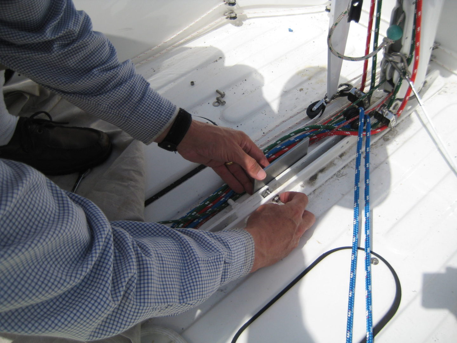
Would a ruler show the black wristband as wider than 1.7 centimetres? Answer yes or no. Answer: Yes
How far is the metal plate near (282, 164) to the black wristband near (177, 131), in cm? Answer: 20.5
How much distance separates the camera from the shirt cuff near (238, 253), in cm? Answer: 58.5
please estimate depth for the metal plate
Use cm. Answer: 72.8
how far away is the black wristband from the camera in this shot
Use cm. Answer: 68.9
